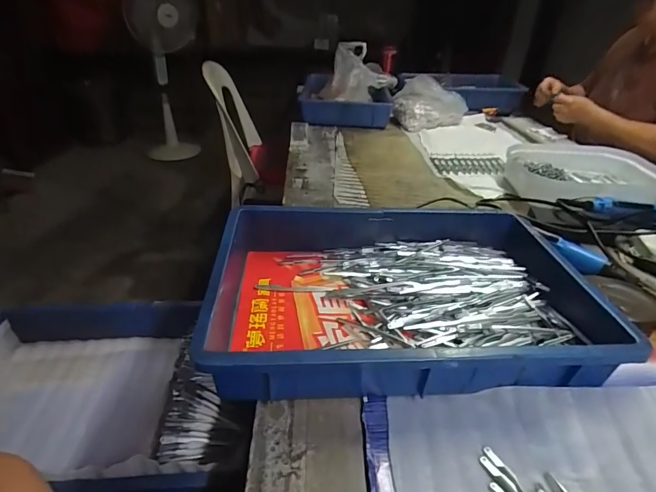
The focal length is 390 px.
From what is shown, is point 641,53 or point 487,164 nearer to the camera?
point 487,164

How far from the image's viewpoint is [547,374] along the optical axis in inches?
14.93

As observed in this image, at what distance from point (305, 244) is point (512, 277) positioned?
300 millimetres

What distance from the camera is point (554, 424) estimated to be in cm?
37.2

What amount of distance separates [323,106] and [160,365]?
89.6cm

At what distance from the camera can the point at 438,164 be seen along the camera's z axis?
97.1cm

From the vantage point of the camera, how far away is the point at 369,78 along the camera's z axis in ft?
4.66

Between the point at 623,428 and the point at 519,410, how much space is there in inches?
3.54

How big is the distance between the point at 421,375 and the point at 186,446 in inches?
12.44

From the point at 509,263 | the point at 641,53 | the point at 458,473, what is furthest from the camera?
the point at 641,53

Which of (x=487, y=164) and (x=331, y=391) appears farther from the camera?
(x=487, y=164)

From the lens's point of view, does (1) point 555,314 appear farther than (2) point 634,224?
No

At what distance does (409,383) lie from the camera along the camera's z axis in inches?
14.60

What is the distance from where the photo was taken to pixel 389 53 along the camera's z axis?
1591mm

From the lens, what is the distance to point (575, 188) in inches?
28.80

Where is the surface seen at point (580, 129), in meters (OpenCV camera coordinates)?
(0.730, -0.337, 1.121)

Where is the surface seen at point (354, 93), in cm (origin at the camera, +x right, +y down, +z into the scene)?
(9.3, -52.6, 134.0)

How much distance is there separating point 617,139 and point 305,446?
1.20 meters

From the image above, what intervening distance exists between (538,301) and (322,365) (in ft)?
1.04

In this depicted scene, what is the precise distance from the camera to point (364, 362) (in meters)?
0.34

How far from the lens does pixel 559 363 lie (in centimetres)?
36.3

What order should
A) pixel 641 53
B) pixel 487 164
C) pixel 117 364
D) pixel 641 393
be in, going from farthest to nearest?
pixel 641 53 > pixel 487 164 > pixel 117 364 > pixel 641 393

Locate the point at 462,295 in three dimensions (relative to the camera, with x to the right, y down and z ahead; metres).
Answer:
(0.171, 0.063, 0.491)
